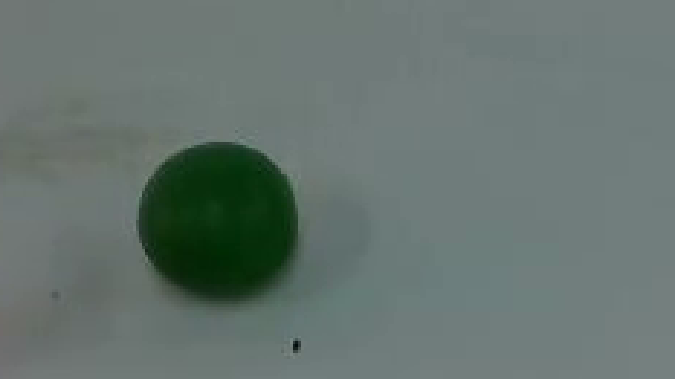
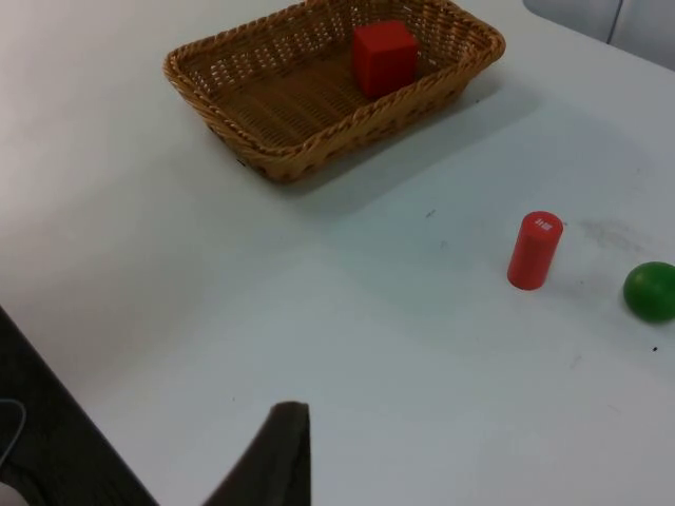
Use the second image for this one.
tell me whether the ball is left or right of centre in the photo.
Right.
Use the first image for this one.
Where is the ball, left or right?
Left.
